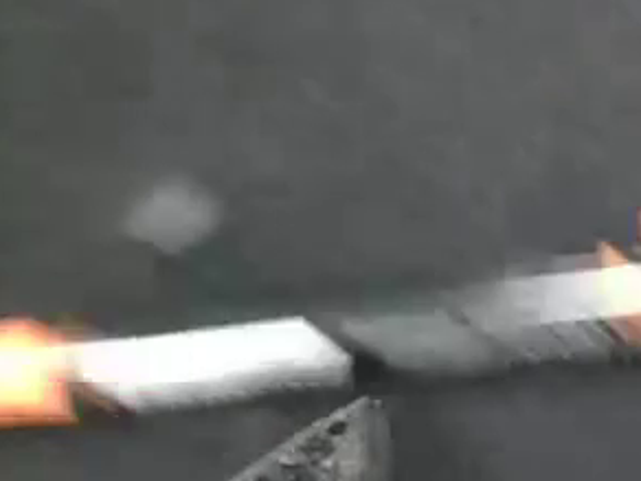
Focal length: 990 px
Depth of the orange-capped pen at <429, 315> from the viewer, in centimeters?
roughly 12.8 centimeters
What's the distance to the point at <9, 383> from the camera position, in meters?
roughly 0.135 meters
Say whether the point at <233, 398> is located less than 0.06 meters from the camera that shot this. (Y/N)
N
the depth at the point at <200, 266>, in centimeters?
roughly 13.7 centimeters
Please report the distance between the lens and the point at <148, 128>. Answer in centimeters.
roughly 14.0 centimeters
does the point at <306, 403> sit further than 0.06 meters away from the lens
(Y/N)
Y
